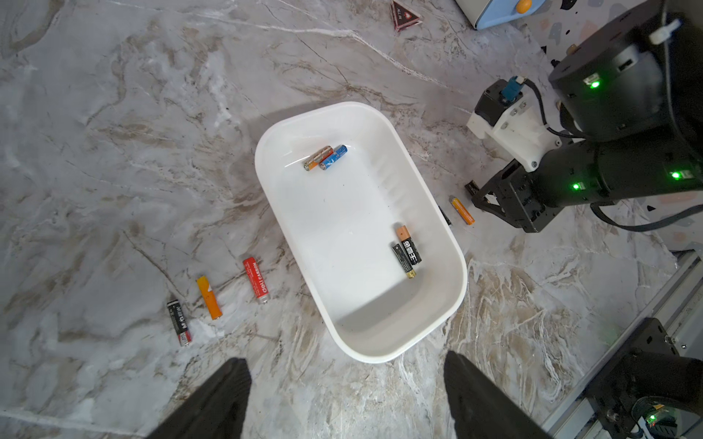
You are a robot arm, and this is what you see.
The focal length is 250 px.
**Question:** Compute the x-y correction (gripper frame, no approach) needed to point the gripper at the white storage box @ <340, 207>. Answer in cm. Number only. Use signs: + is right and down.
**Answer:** [-0.9, 3.3]

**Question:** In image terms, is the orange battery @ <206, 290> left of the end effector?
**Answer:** yes

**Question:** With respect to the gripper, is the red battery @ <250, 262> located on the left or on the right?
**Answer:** left

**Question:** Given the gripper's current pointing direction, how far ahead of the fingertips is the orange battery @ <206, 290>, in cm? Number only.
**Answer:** 13.4

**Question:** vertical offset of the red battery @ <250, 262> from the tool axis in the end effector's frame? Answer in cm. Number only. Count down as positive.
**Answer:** 6.1

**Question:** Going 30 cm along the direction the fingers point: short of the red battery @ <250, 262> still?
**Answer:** no

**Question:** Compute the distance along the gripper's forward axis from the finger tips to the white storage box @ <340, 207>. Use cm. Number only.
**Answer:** 23.0

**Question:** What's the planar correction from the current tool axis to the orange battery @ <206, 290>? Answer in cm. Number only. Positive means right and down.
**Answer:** [-14.3, 7.7]

